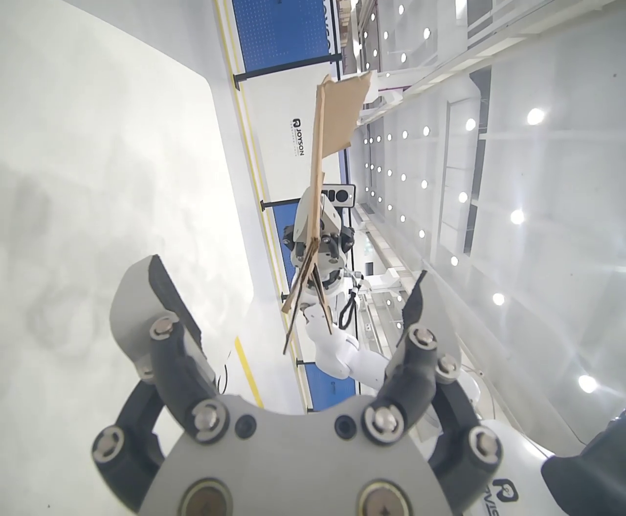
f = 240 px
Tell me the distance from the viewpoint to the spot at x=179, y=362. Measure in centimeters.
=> It's about 7.2 centimeters away.
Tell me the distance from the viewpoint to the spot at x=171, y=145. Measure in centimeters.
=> It's about 38.5 centimeters away.
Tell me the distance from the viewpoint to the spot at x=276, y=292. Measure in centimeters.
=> It's about 347.3 centimeters away.
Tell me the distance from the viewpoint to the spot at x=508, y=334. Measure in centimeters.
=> It's about 395.4 centimeters away.
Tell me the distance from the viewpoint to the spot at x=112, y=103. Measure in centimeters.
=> It's about 26.6 centimeters away.
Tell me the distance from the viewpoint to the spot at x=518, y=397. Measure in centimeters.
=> It's about 370.4 centimeters away.
